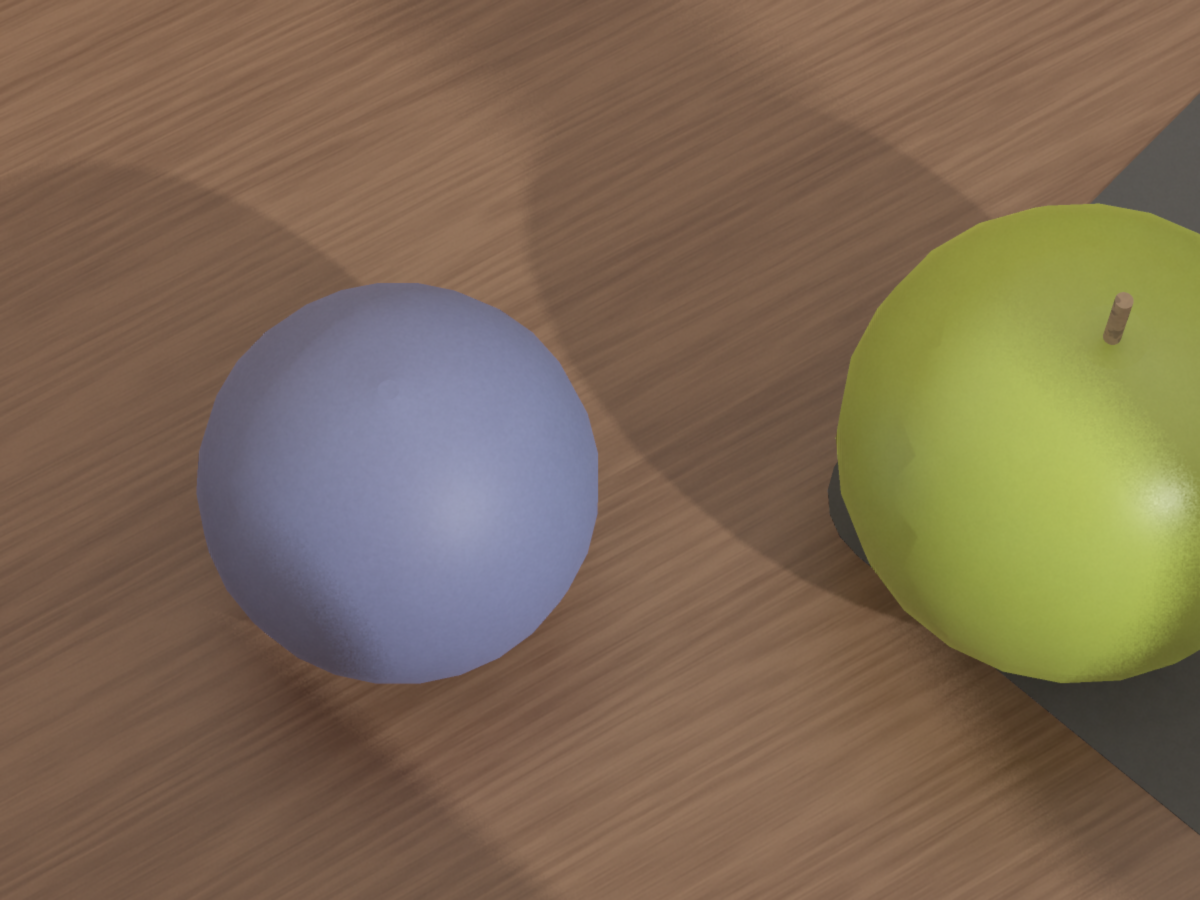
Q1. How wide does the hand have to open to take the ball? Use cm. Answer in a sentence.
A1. The ball is approximately 5.7 cm in width.

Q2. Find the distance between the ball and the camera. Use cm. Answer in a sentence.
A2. Along the camera's viewing axis, the ball is 41.3 cm out.

